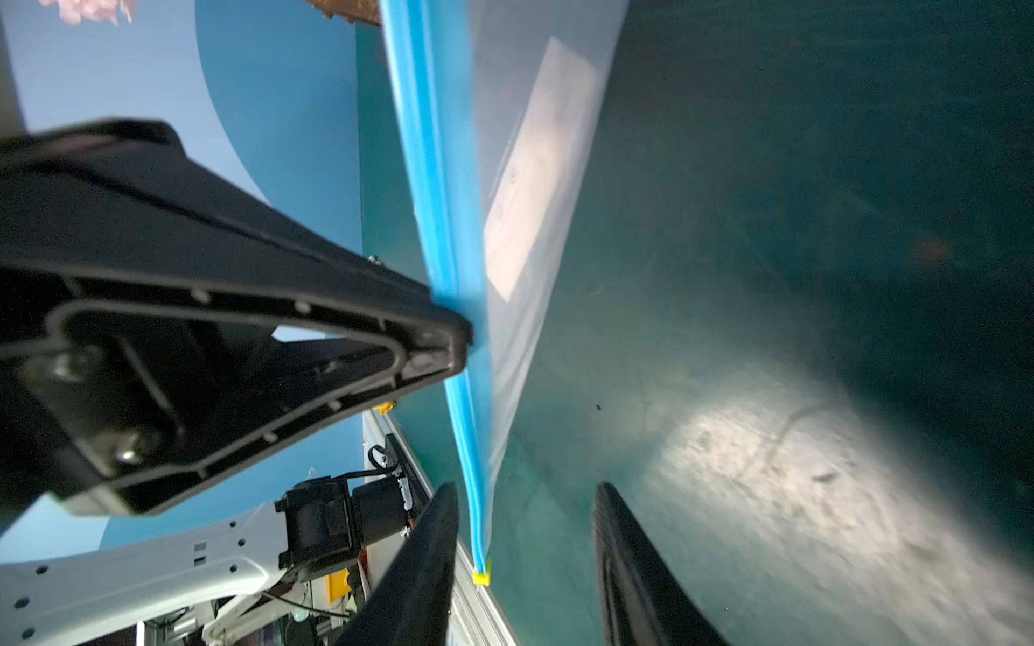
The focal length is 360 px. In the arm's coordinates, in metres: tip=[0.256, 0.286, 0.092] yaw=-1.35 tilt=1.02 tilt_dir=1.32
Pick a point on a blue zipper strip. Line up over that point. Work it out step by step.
Blue zipper strip: at (436, 167)
Going straight down, the gripper lands at: (695, 435)
Offset right in the picture ≈ 0.011 m (measured parallel to the ground, though from here the point appears left of the landing spot)
Offset up in the picture ≈ 0.075 m
Picture right, in the arm's axes = (cos(yaw), sin(yaw)) = (cos(-1.35), sin(-1.35)) = (0.219, -0.976)
Picture up, in the arm's axes = (-sin(yaw), cos(yaw)) = (0.976, 0.219)
Move = offset right × picture right + offset up × picture up = 0.011 × (0.219, -0.976) + 0.075 × (0.976, 0.219) = (0.076, 0.006) m
Goal = tip + move = (0.256, 0.286) + (0.076, 0.006) = (0.332, 0.292) m
Distance to move = √(0.076² + 0.006²) = 0.076 m
Already lined up (within 0.02 m)? 0.076 ≥ 0.02, so no
